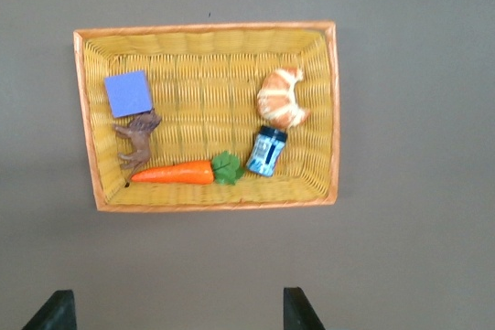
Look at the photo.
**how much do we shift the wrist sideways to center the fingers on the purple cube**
10.1 cm left

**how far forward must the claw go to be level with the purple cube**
38.7 cm

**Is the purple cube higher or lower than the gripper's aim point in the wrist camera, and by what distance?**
12.9 cm up

